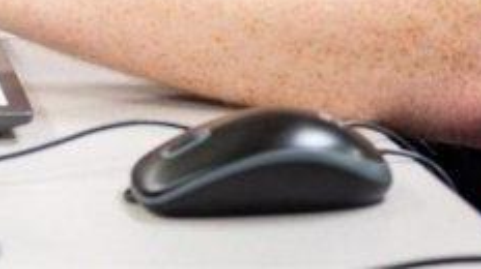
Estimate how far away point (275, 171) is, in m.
3.33
